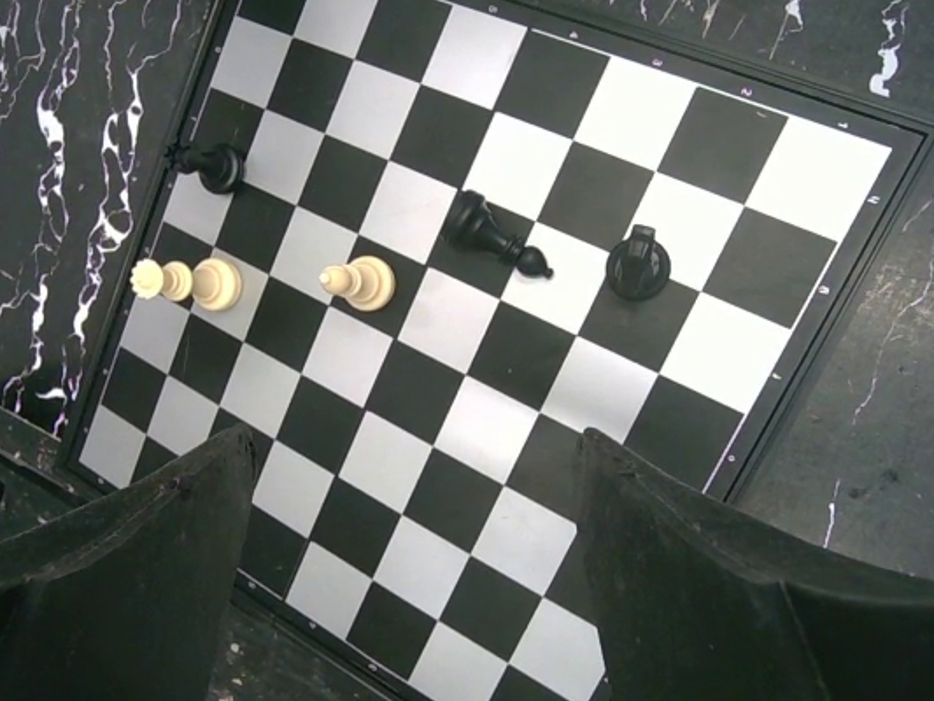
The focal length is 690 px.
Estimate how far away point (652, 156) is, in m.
0.269
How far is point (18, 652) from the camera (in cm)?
6.2
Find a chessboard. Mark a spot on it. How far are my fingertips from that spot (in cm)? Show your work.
Where the fingertips would meet: pixel (409, 447), depth ≈ 14.9 cm
Chessboard: pixel (377, 86), depth ≈ 30.8 cm
Ahead = object depth − fingertip depth = 30.8 − 14.9 = 15.9 cm
Right of the fingertips ≈ -1.6 cm
Down from the fingertips ≈ -14.1 cm
Straight-line distance = √(ahead² + right² + down²) = √(15.9² + (-1.6)² + (-14.1)²) = 21.3 cm
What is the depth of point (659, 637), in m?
0.095
